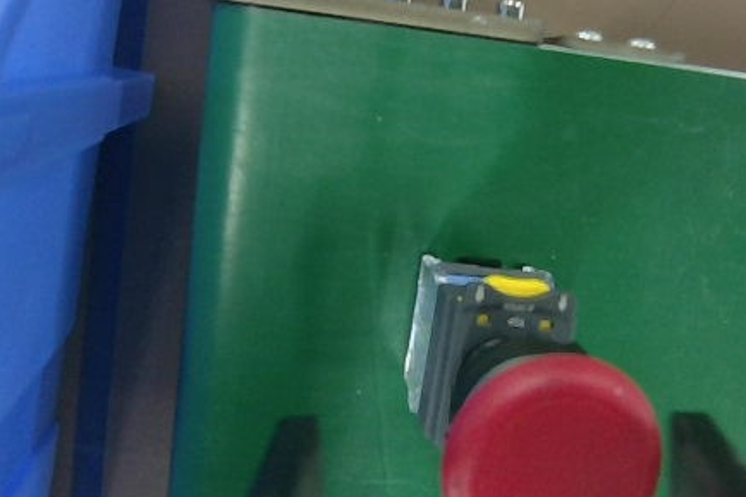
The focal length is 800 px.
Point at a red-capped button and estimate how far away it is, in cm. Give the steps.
Pixel: (552, 453)
Edge pixels: (442, 464), (659, 464)
Size in pixels = 659 − 442 = 217 px
True size ≈ 3.9 cm
Depth = focal length × true size ÷ size in pixels = 800 × 3.9 ÷ 217 = 14.4 cm
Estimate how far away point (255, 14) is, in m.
0.18
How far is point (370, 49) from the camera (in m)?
0.19
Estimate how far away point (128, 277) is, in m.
0.26
